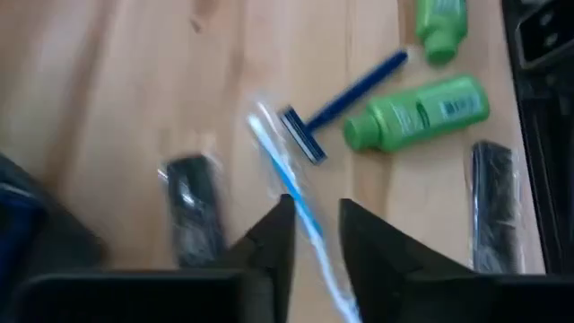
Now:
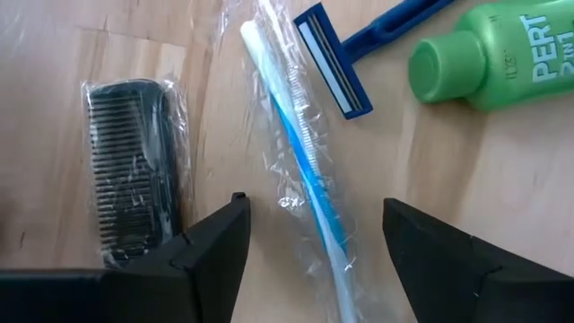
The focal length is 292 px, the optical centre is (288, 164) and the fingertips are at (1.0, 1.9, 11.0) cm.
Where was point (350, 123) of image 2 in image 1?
[316, 166]
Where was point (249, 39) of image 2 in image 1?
[253, 126]
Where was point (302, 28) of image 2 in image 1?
[282, 117]
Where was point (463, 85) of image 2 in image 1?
[370, 140]
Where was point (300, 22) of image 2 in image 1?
[280, 115]
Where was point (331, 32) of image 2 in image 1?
[298, 119]
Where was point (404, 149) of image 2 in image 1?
[348, 177]
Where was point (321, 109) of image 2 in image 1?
[299, 160]
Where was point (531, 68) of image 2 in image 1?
[400, 129]
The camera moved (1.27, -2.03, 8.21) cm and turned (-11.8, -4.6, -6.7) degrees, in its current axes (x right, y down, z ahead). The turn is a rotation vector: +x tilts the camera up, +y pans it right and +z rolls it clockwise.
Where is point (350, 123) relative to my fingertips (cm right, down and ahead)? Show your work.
Match in image 1: (316, 166)
Lens distortion: small, but the shift is too small to rely on once the turn is undone
Depth by eye ~ 11.8 cm
Right of the camera = (x - centre x) * depth / focal length = (350 - 288) * 11.8 / 292 = 2.5 cm
Down from the camera = (y - centre y) * depth / focal length = (123 - 164) * 11.8 / 292 = -1.7 cm
From the fingertips = (right, down, depth) - fingertips = (2.5, -1.7, 11.8) - (1.0, 1.9, 11.0) = (1.5, -3.6, 0.8) cm
Between the fingers? no
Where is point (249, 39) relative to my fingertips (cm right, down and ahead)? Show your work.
Match in image 1: (253, 126)
Lens distortion: small
With the camera's turn undone = (253, 126) rotated by (11.8, 4.6, 6.7) degrees = (284, 60)
Disparity in x = 284 - 249 = 35 px
Pixels from centre = 284 - 288 = -4 px
Depth = (focal length * move right - pixels from centre * move ahead) / disparity = (292 * 1.27 - (-4) * 8.21) / 35 = (370.84 - (-32.84)) / 35 = 403.68 / 35 = 11.5 cm
Right of the camera = (x - centre x) * depth / focal length = (249 - 288) * 11.5 / 292 = -1.5 cm
Down from the camera = (y - centre y) * depth / focal length = (39 - 164) * 11.5 / 292 = -4.9 cm
From the fingertips = (right, down, depth) - fingertips = (-1.5, -4.9, 11.5) - (1.0, 1.9, 11.0) = (-2.5, -6.8, 0.5) cm
Between the fingers? no
